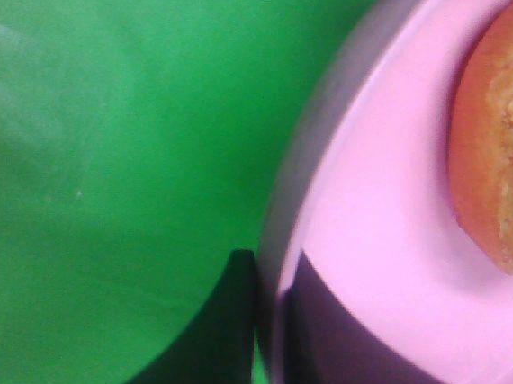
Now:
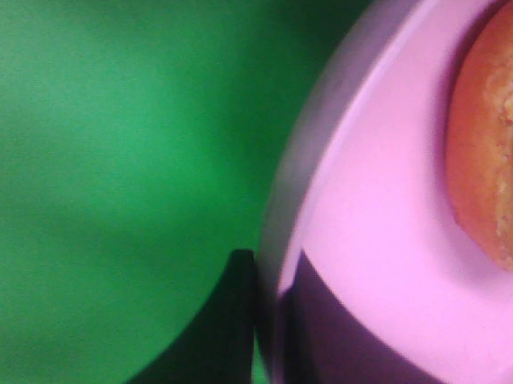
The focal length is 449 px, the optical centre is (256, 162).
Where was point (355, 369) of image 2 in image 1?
on the gripper
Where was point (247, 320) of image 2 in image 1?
on the gripper
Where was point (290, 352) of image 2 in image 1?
on the gripper
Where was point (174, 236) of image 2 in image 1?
hidden
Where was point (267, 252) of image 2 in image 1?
on the gripper
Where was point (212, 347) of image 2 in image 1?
on the gripper
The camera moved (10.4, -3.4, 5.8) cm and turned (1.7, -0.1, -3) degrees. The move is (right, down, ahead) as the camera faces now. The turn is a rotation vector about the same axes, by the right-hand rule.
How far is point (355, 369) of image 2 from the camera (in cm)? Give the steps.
In image 1: it moves with the camera, so can't triangulate
Estimated depth ≈ 6.8 cm
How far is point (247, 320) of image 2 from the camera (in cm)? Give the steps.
In image 1: it moves with the camera, so can't triangulate
Estimated depth ≈ 8.4 cm
